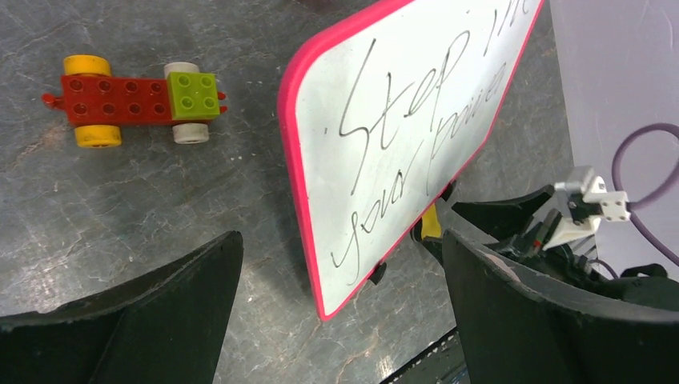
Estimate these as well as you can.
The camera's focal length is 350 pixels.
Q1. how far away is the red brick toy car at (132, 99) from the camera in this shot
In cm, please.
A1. 24.8cm

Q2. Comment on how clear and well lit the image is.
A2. The image is evenly lit and mostly clear, though a little soft in detail.

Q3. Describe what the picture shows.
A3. A pink-edged whiteboard with handwriting on it is tilted above a dark grey surface, with a toy brick car to its left, black gripper fingers in the foreground and another robotic gripper with a cable on the right.

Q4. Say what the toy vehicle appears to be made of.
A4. Plastic toy bricks

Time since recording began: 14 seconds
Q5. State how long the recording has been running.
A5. The recording has been running for 14 seconds.

